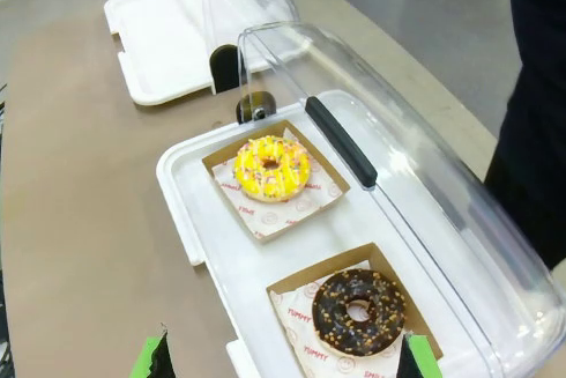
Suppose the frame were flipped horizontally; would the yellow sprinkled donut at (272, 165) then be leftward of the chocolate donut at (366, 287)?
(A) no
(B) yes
A
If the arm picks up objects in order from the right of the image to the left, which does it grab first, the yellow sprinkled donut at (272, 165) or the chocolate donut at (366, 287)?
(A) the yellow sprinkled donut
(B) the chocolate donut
B
